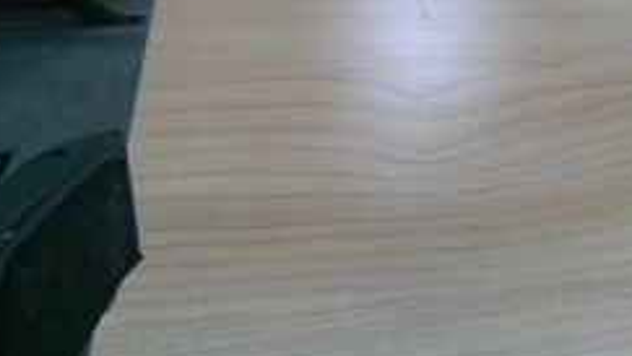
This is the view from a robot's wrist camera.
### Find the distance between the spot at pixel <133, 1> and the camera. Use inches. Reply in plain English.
The distance between the lens and the spot at pixel <133, 1> is 52.8 in.

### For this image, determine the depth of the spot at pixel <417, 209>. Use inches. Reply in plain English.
Looking through the camera, the spot at pixel <417, 209> is about 7.1 in away.

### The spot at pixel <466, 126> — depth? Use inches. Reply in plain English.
The picture puts the spot at pixel <466, 126> at a depth of 8.0 in.

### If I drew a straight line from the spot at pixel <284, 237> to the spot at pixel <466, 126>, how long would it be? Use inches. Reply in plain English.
A straight line from the spot at pixel <284, 237> to the spot at pixel <466, 126> would be 3.2 in long.

